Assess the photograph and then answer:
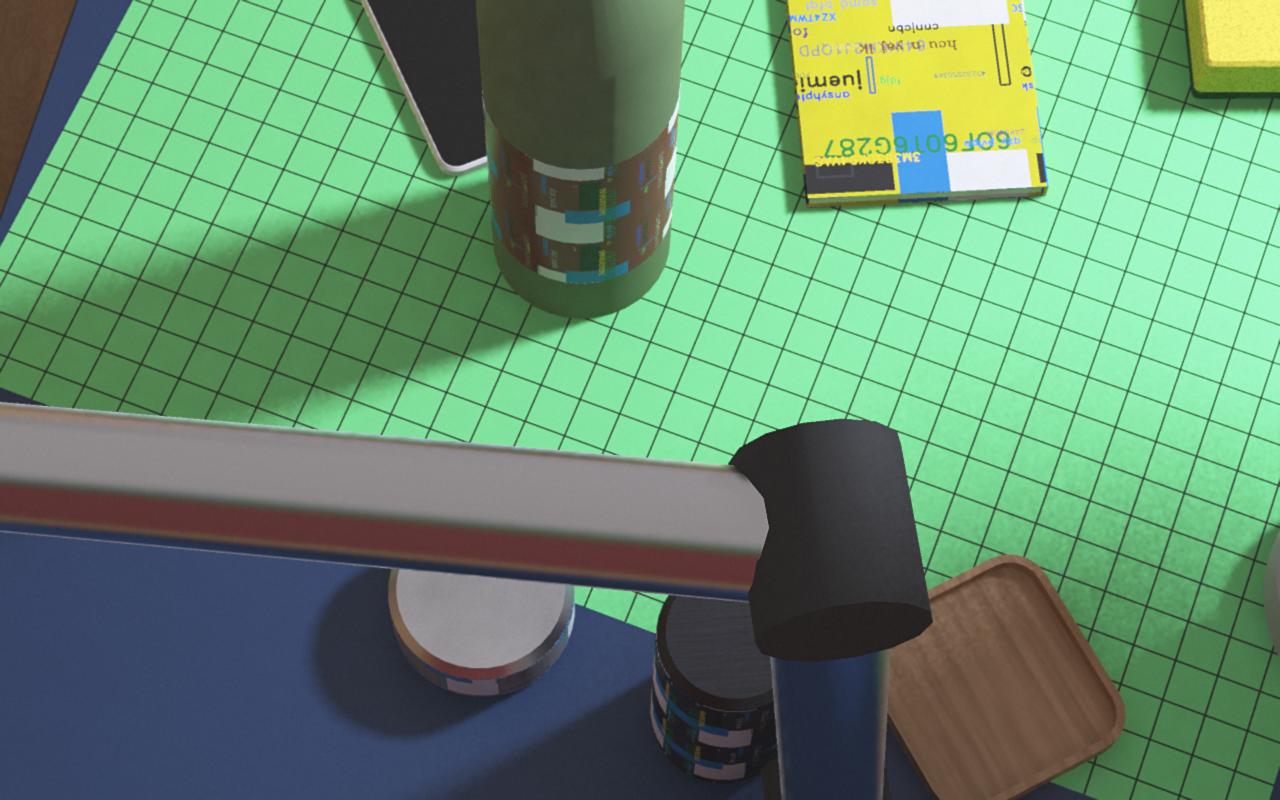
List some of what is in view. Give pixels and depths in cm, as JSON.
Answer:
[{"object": "can", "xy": [712, 690], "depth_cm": 114.5}]

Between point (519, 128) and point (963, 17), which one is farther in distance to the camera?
point (963, 17)

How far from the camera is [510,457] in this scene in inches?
32.64

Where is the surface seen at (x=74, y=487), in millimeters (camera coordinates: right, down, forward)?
(-173, 27, 843)

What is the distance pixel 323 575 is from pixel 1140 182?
451 mm

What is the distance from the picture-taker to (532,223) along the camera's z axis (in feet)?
4.15

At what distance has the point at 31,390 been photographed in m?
1.33

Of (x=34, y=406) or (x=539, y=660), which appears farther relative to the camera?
(x=539, y=660)

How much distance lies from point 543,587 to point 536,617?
0.01m

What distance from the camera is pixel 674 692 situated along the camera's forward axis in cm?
116.1

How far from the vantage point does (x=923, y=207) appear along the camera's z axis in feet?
4.50

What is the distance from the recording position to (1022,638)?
1.28 meters

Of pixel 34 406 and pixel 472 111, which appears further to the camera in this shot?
pixel 472 111

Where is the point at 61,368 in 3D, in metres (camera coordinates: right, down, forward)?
(-0.279, -0.015, 1.330)

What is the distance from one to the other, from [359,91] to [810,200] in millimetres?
235

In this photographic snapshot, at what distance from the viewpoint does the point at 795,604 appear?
2.600 feet

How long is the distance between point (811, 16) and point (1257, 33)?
0.731 ft

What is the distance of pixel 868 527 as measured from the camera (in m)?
0.80
